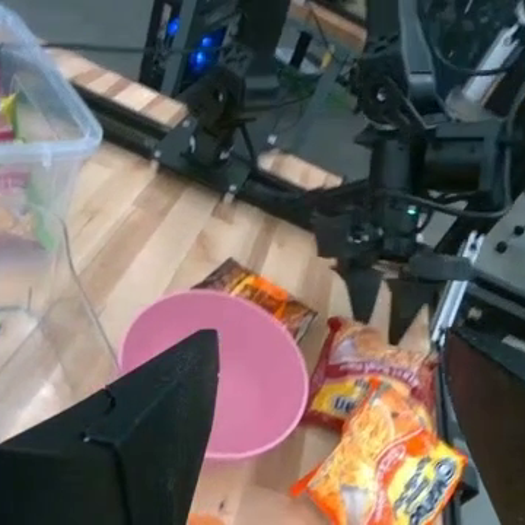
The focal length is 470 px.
<question>The distance from the gripper fingertips to the packet at (x=359, y=363) is what, in mm?</question>
<answer>About 365 mm</answer>
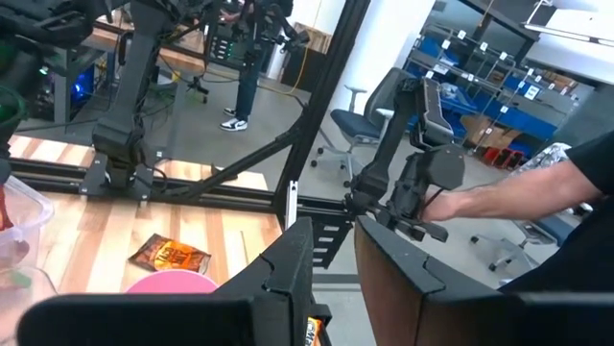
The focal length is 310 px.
<question>The distance from the gripper fingertips to the pink bowl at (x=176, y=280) is what, in mm?</question>
<answer>About 439 mm</answer>
